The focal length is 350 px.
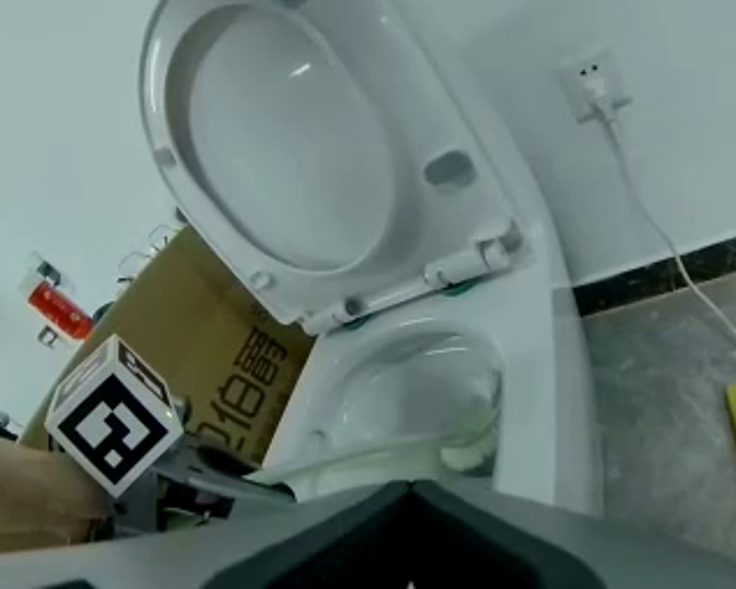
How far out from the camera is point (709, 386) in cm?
40.0

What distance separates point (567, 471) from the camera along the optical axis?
21.0 centimetres

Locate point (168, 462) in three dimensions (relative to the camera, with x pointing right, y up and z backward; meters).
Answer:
(-0.136, -0.110, -0.210)

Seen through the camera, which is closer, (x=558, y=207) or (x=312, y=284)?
(x=312, y=284)

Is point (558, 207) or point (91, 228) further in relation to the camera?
point (91, 228)

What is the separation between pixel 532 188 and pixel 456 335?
0.20m

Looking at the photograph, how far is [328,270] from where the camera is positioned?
41.0cm

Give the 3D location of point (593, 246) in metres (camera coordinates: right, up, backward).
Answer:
(0.402, 0.089, -0.551)

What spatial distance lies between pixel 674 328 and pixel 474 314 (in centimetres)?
48.8

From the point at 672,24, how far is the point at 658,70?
6.6 centimetres

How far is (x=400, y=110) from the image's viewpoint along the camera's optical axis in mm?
266

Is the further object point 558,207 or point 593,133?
point 558,207

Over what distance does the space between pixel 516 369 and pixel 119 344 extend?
299 millimetres

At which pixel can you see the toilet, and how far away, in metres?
(439, 393), 0.462 metres

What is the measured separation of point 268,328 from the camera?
599 millimetres

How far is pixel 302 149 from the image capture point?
0.34 metres

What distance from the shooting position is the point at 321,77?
28.1cm

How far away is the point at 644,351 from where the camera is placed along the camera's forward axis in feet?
1.71
